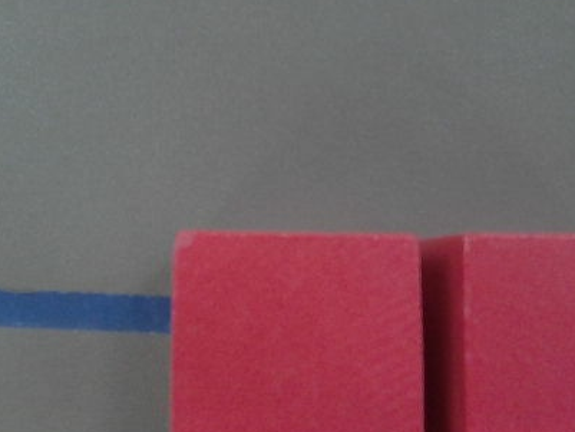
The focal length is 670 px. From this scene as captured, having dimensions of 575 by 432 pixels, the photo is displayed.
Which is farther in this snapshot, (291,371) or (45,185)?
(45,185)

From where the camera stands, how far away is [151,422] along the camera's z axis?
0.589ft

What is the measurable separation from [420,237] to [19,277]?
0.362ft

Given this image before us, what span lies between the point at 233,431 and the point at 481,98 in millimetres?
115

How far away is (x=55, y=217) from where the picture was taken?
181 millimetres

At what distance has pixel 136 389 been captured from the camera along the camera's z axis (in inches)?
7.08

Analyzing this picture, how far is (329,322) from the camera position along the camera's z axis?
13.2cm

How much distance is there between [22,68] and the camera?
18.3cm

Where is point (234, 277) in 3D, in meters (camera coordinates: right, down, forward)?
(-0.011, 0.012, 0.132)

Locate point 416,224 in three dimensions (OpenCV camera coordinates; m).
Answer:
(0.036, 0.002, 0.185)

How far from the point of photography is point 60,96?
183 millimetres

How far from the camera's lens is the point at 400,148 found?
0.611ft

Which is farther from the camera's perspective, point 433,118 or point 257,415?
point 433,118

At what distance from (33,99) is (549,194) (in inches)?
5.75

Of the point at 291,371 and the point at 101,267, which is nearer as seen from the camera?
the point at 291,371

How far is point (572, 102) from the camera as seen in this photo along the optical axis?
18.9 cm

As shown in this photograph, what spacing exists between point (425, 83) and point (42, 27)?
10.9cm

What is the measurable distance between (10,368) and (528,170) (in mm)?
152

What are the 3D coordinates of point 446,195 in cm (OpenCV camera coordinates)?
(4.4, -0.6, 18.6)

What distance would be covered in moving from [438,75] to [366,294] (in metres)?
0.082

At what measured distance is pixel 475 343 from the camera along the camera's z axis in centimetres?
13.3
